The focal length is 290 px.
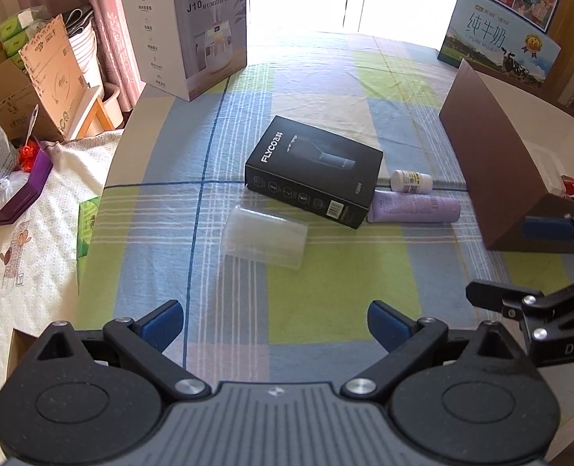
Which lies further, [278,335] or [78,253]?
[78,253]

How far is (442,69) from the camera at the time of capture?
502mm

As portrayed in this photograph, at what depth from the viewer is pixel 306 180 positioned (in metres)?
0.267

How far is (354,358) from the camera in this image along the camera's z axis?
0.230 m

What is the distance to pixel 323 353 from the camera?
231 mm

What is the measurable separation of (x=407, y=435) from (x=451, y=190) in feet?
1.190

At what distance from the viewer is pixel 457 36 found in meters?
0.451

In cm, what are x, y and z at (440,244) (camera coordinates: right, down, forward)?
(17.1, 1.3, 29.2)

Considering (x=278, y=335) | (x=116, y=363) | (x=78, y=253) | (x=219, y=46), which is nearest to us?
(x=116, y=363)

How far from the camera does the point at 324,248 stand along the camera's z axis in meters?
0.283

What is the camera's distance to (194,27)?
0.953 feet

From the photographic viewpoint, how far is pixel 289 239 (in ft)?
0.830

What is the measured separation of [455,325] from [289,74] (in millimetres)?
425

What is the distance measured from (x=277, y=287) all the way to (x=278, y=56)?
41.4 cm

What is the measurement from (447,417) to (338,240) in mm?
246

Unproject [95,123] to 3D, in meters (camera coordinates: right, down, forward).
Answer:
(-0.830, -0.481, 1.013)

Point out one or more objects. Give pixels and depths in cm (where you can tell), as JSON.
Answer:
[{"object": "clear plastic cup", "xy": [264, 237]}, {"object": "purple tube", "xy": [415, 207], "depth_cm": 29.4}, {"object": "checked cloth", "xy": [321, 293], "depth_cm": 25.9}, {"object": "black FLYCO box", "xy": [314, 171], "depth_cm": 27.2}]

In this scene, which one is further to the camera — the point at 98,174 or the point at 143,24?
the point at 98,174
